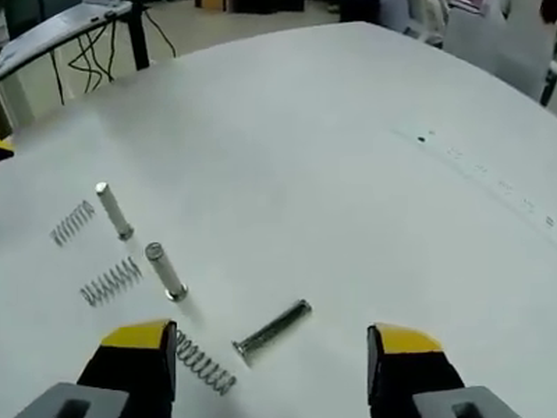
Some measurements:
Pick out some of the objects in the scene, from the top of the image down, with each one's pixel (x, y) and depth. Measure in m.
metal bolt: [105, 195], 0.205 m
metal spring: [85, 211], 0.264 m
metal spring: [126, 273], 0.218 m
metal bolt: [176, 290], 0.198 m
metal bolt: [252, 344], 0.182 m
metal spring: [220, 381], 0.165 m

